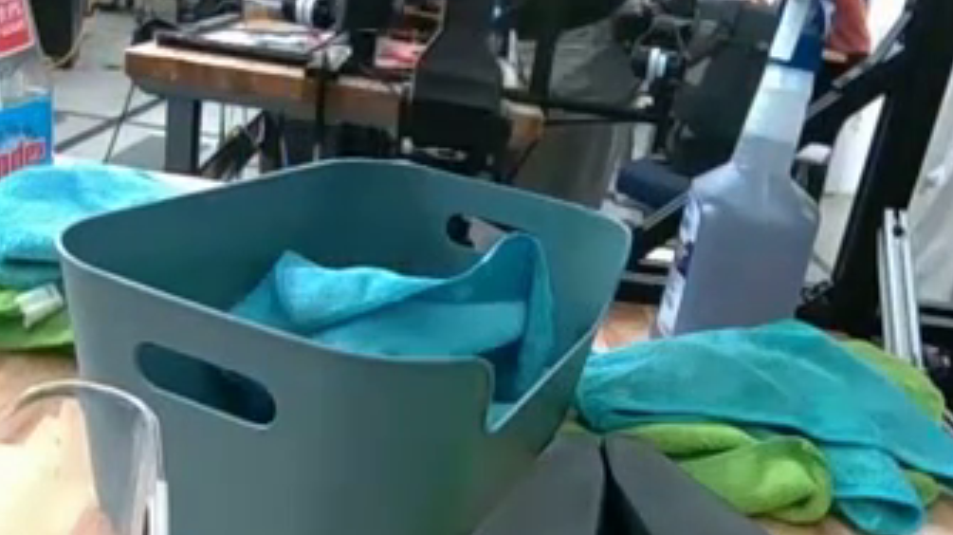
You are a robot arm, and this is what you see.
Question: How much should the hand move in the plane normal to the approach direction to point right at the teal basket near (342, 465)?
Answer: left by 7.8cm / down by 11.1cm

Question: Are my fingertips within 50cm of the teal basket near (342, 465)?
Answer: yep

